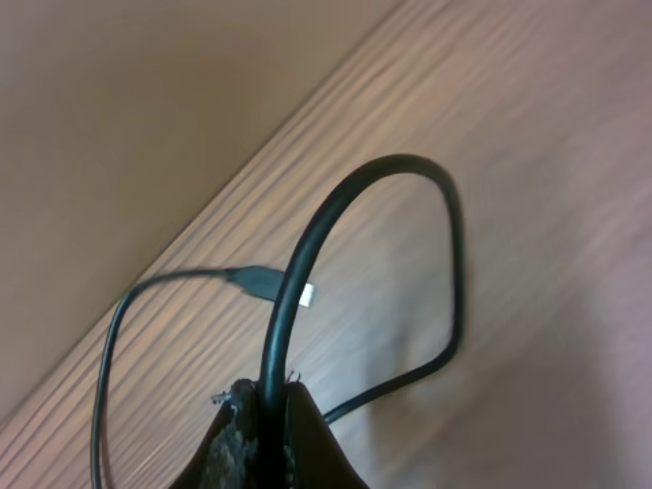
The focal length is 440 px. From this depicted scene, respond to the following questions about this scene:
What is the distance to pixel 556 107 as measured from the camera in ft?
0.74

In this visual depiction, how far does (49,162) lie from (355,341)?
15.9 centimetres

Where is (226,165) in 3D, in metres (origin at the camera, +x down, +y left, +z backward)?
(-0.046, 0.058, -0.252)

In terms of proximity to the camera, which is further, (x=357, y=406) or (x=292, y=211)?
(x=292, y=211)

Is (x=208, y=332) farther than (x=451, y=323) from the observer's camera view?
Yes

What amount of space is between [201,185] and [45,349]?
0.13 meters

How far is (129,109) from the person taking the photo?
189 mm

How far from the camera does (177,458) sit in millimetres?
216

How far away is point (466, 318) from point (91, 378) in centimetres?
20.4

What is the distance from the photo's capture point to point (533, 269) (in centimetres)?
20.6

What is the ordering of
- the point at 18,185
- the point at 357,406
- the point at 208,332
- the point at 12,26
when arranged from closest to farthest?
the point at 12,26, the point at 18,185, the point at 357,406, the point at 208,332

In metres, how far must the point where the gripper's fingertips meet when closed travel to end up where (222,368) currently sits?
0.14

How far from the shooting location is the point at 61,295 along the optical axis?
225mm

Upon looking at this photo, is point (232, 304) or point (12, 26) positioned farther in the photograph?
point (232, 304)

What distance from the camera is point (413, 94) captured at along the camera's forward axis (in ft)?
0.80

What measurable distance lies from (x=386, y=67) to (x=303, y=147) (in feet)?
0.21

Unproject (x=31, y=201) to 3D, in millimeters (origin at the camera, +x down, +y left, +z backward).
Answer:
(-19, 129, -180)

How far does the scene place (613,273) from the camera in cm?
19.9

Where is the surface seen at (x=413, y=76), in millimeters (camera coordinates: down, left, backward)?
(-93, -48, -248)

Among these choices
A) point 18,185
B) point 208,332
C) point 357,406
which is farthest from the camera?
point 208,332

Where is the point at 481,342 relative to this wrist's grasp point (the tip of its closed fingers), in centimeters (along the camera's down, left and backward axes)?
(0.9, -7.8, -10.8)

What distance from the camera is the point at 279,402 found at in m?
0.08

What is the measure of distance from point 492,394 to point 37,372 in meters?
0.25

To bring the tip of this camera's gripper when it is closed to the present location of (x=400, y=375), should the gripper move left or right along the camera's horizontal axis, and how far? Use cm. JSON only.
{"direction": "right", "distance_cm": 4.3}

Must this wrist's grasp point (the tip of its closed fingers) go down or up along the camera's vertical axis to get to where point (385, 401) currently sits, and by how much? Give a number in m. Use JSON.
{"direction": "down", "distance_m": 0.037}

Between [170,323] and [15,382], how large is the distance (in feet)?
0.33

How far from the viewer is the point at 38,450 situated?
0.23m
